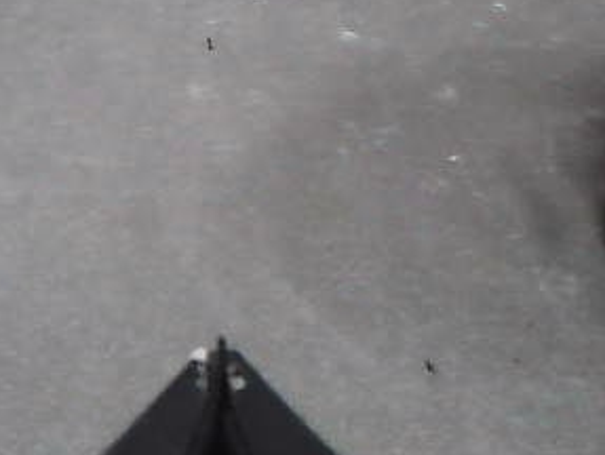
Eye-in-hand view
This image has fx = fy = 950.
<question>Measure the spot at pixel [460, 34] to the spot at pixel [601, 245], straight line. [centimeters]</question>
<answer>About 20.2 centimeters.</answer>
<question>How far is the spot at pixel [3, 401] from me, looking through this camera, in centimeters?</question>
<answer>About 28.9 centimeters.</answer>
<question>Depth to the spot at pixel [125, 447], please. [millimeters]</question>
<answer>About 101 millimeters.</answer>
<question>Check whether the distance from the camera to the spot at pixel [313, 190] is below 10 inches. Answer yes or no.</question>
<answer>No.</answer>
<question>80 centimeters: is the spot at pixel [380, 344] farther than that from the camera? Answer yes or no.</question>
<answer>No.</answer>
